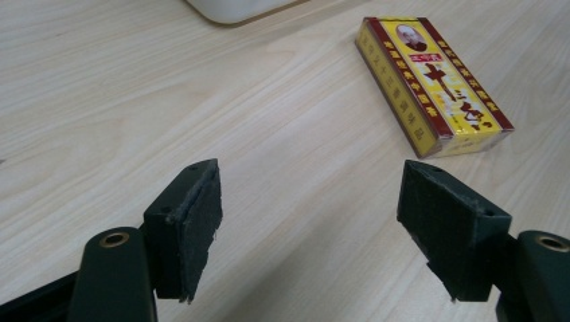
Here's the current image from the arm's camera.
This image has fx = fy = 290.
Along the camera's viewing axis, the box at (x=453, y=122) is 18 centimeters out.
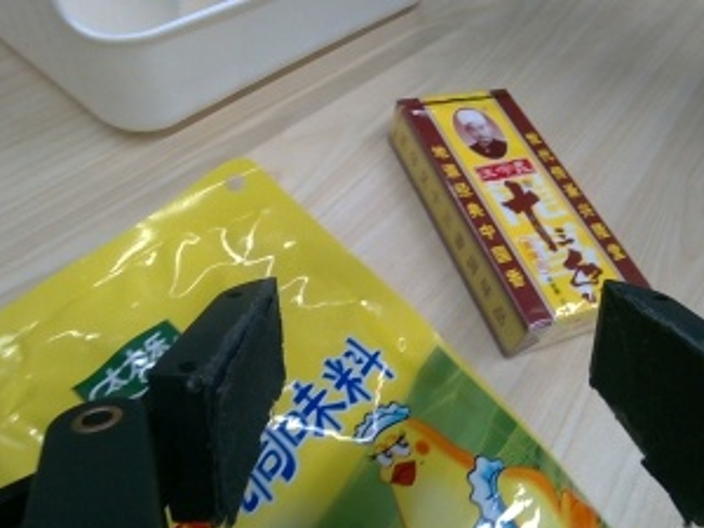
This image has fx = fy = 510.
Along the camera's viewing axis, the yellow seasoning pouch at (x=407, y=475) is 14 centimeters out.
